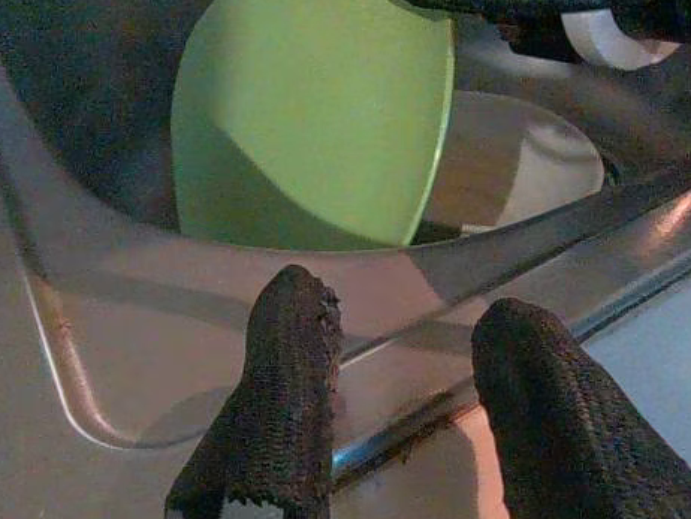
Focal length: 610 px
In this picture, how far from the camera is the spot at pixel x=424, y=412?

Its depth is about 11.5 cm.

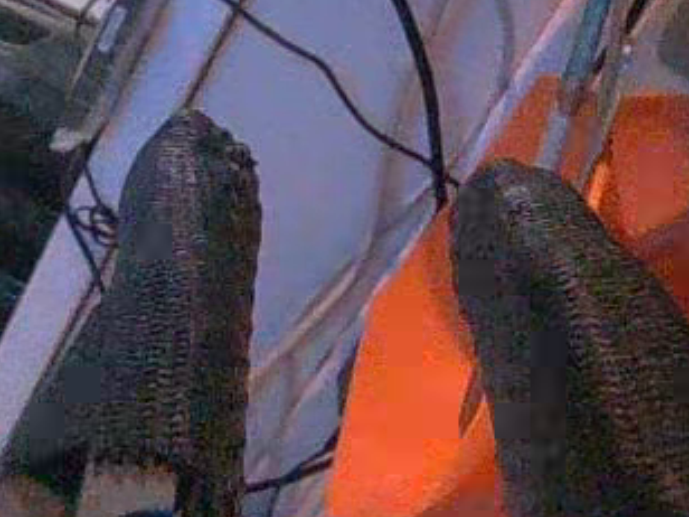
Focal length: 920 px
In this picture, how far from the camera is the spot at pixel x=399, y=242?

Its depth is about 53.8 cm.

